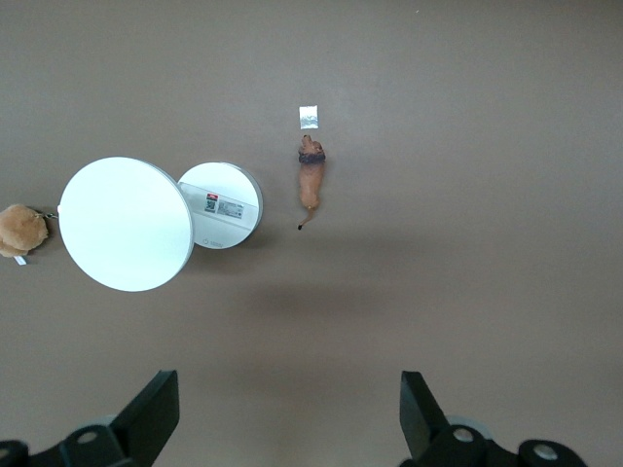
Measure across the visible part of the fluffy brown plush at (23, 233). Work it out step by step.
Physical size ≈ 7.3 cm
Opposite edges: (23, 205), (23, 255)
Apparent size = 255 - 205 = 50 px
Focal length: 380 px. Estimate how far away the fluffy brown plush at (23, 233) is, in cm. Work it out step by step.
Distance = focal length * physical size / apparent size = 380 * 7.3 / 50 = 55.5 cm
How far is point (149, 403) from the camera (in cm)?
12.4
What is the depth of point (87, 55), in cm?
49.9
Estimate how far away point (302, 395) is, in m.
0.59
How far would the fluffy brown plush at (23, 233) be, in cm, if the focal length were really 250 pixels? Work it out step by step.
Distance = focal length * physical size / apparent size = 250 * 7.3 / 50 = 36.5 cm
